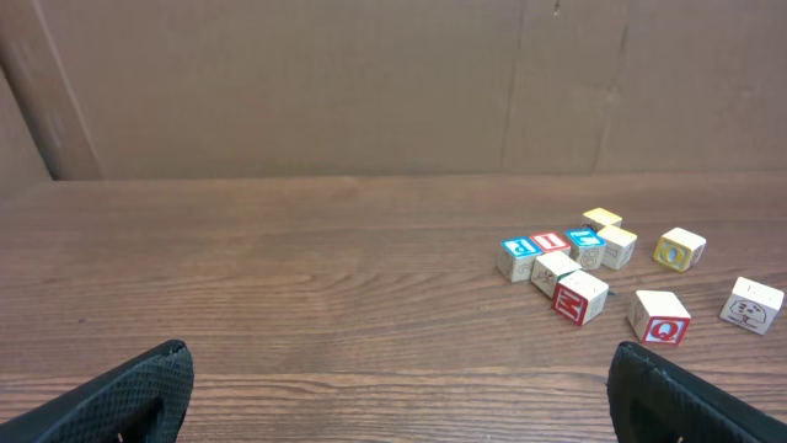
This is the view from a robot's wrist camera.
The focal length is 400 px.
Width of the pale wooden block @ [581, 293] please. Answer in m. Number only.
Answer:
0.040
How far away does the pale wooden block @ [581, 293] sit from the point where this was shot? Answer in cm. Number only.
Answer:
32.9
